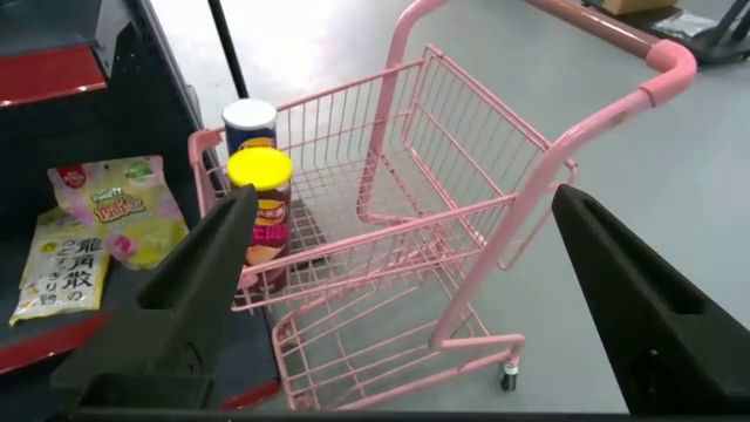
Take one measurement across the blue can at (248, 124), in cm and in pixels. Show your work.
Actual span ≈ 6.0 cm
Edge pixels: (226, 128), (274, 121)
Apparent span = √((274 - 226)² + (128 - 121)²) = 49 px
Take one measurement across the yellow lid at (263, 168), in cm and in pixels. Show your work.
Actual span ≈ 6.7 cm
Edge pixels: (227, 168), (292, 168)
Apparent span = 292 - 227 = 65 px
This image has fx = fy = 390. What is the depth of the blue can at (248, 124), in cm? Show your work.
Distance from the camera = focal length · actual span / apparent span = 390 · 6.0 / 49 = 47.8 cm
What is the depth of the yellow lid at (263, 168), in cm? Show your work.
Distance from the camera = focal length · actual span / apparent span = 390 · 6.7 / 65 = 40.2 cm
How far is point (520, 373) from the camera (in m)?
1.067
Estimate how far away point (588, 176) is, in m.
1.596
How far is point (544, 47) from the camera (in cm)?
236.5
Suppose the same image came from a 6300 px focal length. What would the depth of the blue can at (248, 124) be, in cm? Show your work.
Distance from the camera = focal length · actual span / apparent span = 6300 · 6.0 / 49 = 771.4 cm
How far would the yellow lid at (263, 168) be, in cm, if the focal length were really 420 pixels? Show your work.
Distance from the camera = focal length · actual span / apparent span = 420 · 6.7 / 65 = 43.3 cm
